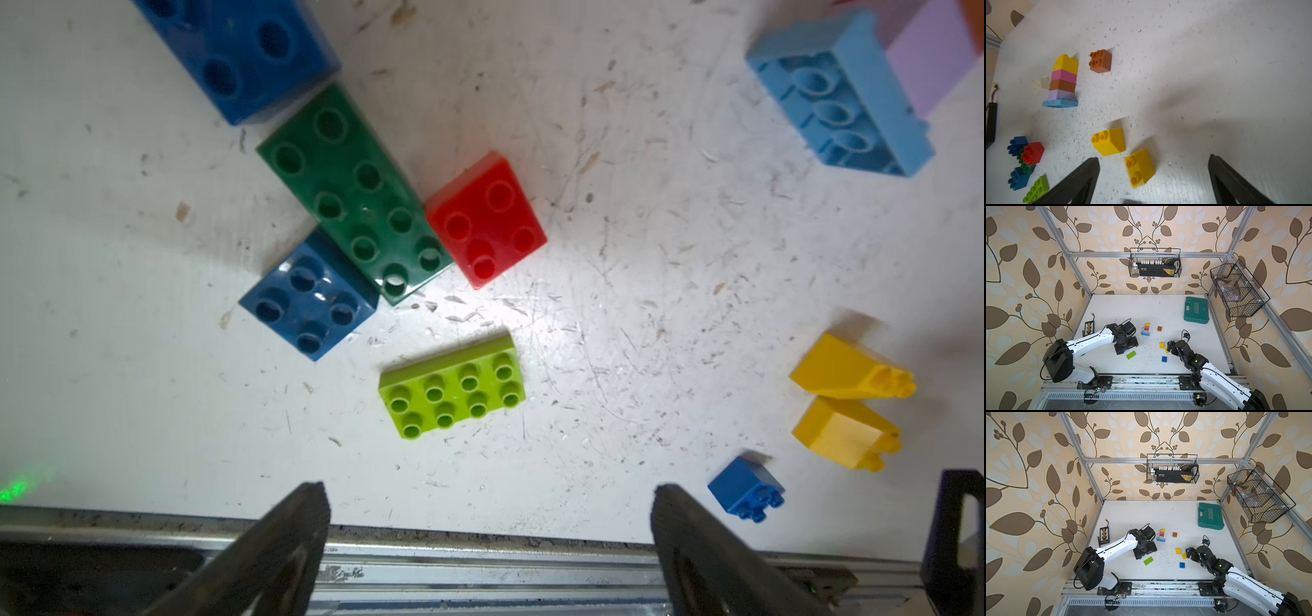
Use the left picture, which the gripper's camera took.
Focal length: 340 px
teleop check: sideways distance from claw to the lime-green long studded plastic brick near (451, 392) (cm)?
Left by 1.7 cm

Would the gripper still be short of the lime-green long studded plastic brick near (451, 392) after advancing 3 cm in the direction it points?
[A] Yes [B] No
[A]

